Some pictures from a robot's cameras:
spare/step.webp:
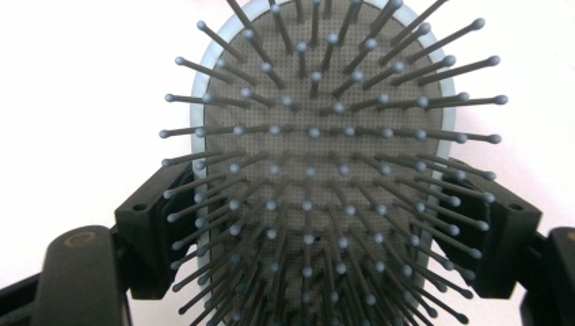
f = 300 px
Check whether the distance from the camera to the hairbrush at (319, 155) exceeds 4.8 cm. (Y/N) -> Y
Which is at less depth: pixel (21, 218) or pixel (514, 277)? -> pixel (514, 277)
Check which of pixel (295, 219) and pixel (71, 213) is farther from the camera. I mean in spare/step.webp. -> pixel (71, 213)
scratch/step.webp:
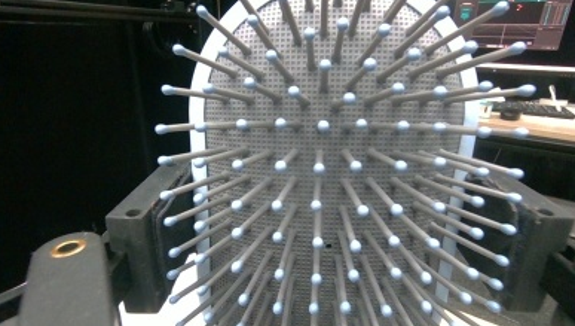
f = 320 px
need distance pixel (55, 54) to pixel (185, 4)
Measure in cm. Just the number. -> 51.2
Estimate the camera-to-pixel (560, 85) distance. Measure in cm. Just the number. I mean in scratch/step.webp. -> 128.8
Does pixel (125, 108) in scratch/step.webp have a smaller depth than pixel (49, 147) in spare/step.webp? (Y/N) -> N
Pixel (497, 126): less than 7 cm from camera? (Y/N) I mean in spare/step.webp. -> N
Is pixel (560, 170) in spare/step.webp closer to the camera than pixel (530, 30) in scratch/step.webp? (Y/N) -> Y
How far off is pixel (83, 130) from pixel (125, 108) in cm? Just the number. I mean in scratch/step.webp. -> 17.3
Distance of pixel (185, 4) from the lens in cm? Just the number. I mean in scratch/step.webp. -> 127.2
